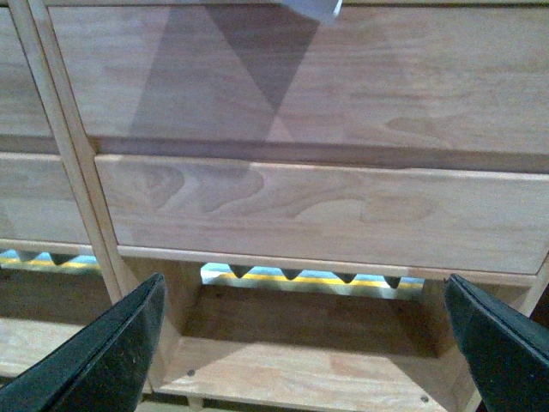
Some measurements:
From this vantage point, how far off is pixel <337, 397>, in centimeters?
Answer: 63.7 centimeters
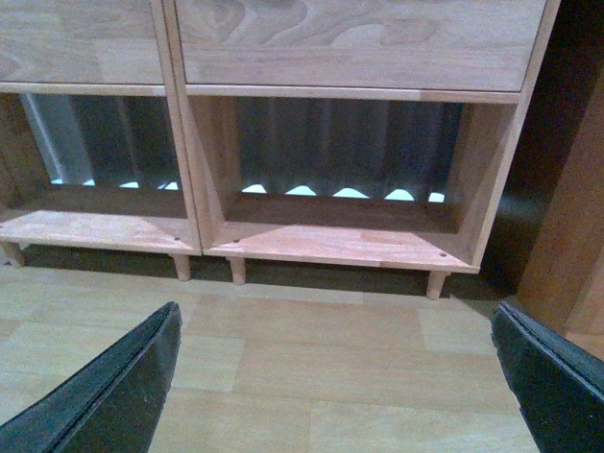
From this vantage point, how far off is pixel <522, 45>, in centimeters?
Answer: 57.0 centimeters
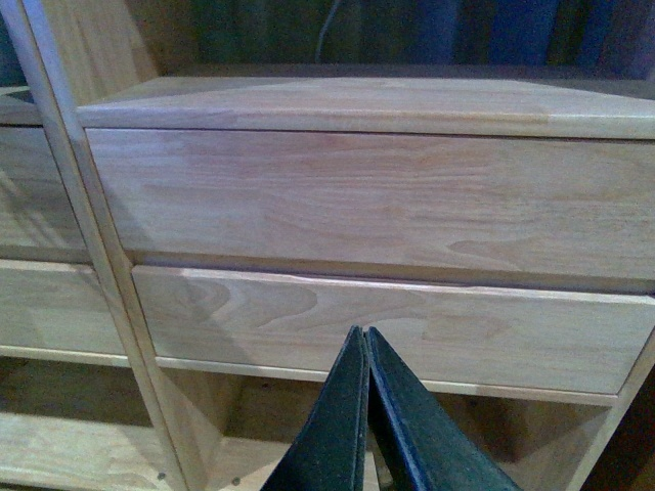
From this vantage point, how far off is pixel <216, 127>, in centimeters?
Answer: 35.4 centimeters
